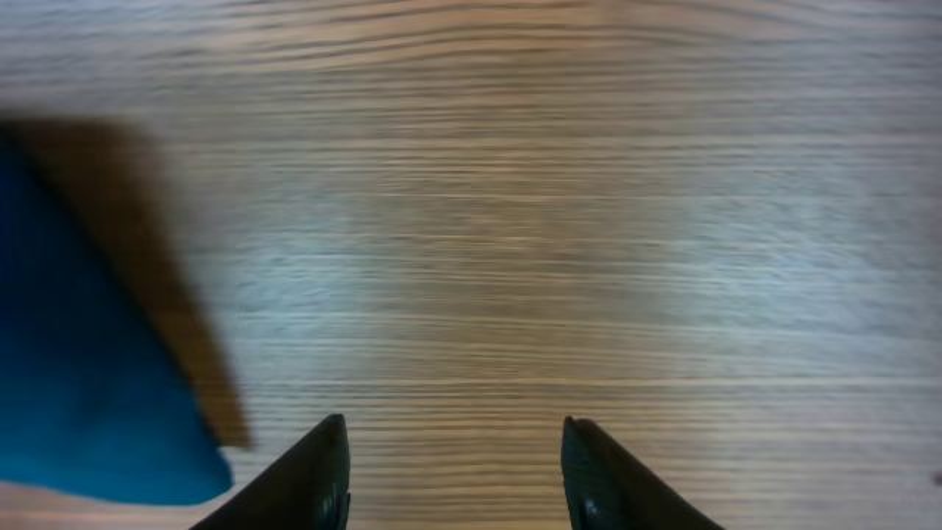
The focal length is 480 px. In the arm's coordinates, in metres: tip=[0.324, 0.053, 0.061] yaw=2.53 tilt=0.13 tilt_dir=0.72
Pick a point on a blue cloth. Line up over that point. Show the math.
Blue cloth: at (106, 436)
Spot straight below the gripper: (475, 251)
Gap right in the image ≈ -0.135 m
Gap up in the image ≈ -0.069 m
Image right, in the arm's axes = (cos(yaw), sin(yaw)) = (cos(2.53), sin(2.53)) = (-0.819, 0.574)
Image up, in the arm's axes = (-sin(yaw), cos(yaw)) = (-0.574, -0.819)
Move = gap right × image right + gap up × image up = -0.135 × (-0.819, 0.574) + (-0.069) × (-0.574, -0.819) = (0.150, -0.021) m
New position = tip + move = (0.324, 0.053) + (0.150, -0.021) = (0.474, 0.032) m
Distance to move = √(0.150² + (-0.021)²) = 0.151 m
Lined up already (within 0.02 m)? 0.151 ≥ 0.02, so no
